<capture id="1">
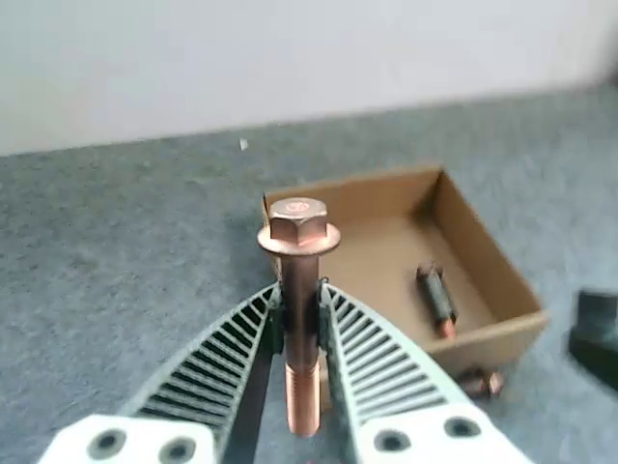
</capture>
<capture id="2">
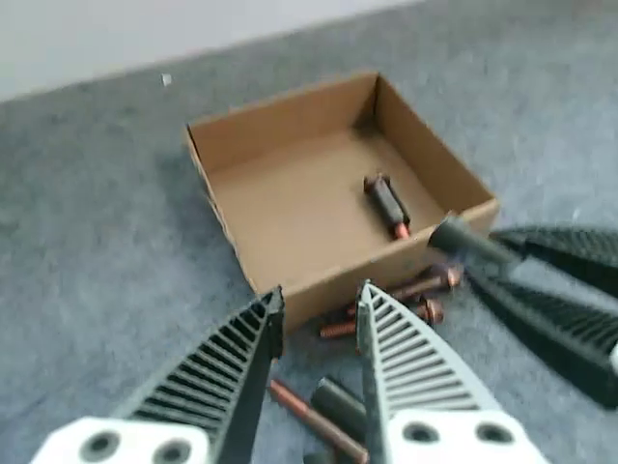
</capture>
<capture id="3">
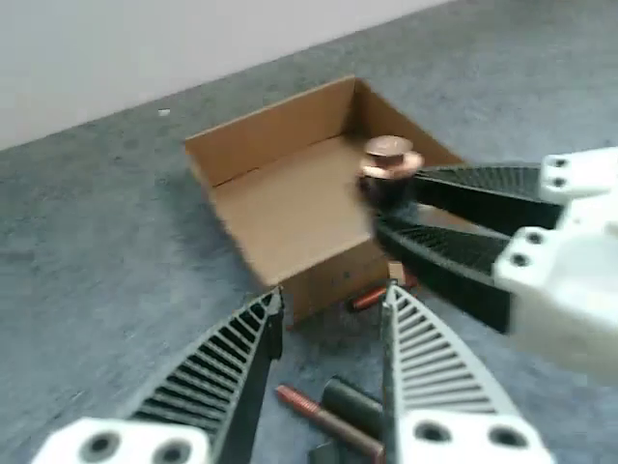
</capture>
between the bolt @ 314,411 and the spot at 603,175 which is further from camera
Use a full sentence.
Ranking the bolt @ 314,411 and the spot at 603,175 by depth, the farther comes out as the bolt @ 314,411.

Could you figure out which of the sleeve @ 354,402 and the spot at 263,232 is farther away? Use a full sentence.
Ranking the sleeve @ 354,402 and the spot at 263,232 by depth, the farther comes out as the spot at 263,232.

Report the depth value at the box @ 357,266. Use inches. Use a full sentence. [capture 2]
The z-distance from the camera to the box @ 357,266 is 9.4 in.

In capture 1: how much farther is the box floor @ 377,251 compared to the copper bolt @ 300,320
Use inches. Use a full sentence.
Relative to the camera, the box floor @ 377,251 is deeper than the copper bolt @ 300,320 by 9.7 in.

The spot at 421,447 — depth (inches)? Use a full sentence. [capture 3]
Looking through the camera, the spot at 421,447 is about 2.8 in away.

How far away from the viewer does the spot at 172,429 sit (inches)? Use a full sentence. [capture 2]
The estimated depth of the spot at 172,429 from the camera is 2.9 in.

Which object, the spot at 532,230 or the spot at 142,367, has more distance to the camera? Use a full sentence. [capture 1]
Looking at the spot at 532,230 and the spot at 142,367, the one further back is the spot at 532,230.

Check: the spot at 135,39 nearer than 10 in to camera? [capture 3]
No

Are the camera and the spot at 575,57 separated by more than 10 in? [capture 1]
Yes

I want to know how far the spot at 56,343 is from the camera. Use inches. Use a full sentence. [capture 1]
The spot at 56,343 lies at roughly 12.1 in from the camera.

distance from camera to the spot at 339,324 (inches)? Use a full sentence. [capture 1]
From where the picture was taken, the spot at 339,324 is about 4.2 in away.

